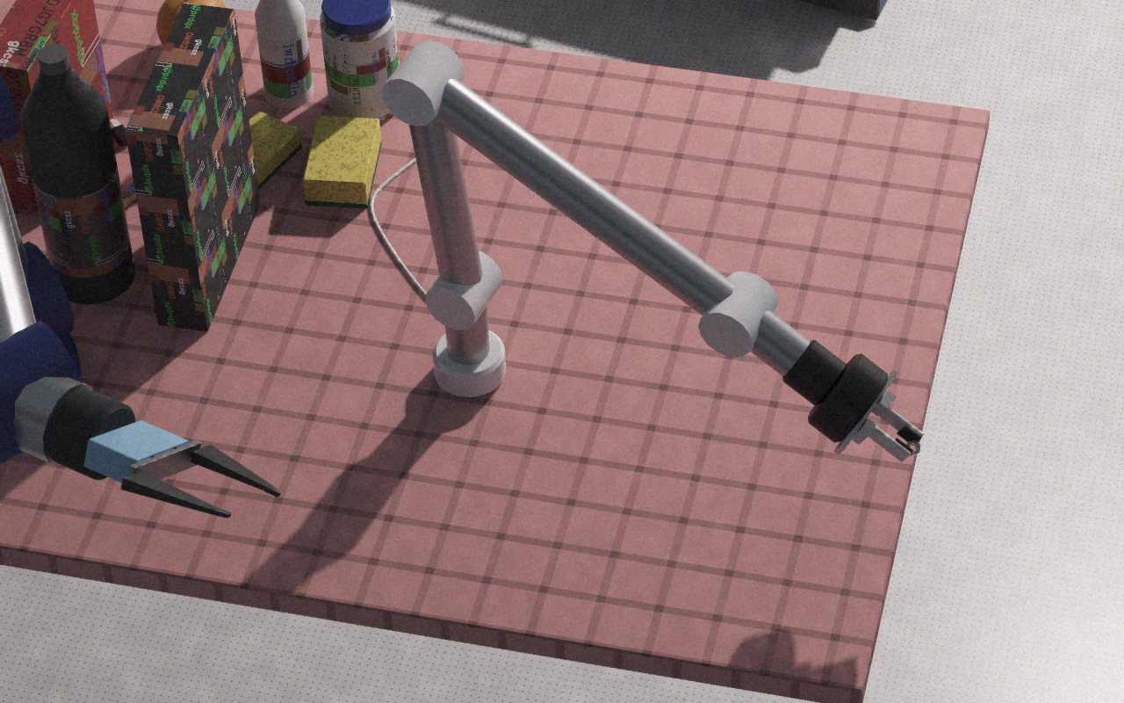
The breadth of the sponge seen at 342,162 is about 0.08 metres.
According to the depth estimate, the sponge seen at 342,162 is 3.58 metres from the camera.
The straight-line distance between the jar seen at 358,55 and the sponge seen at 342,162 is 0.12 metres.
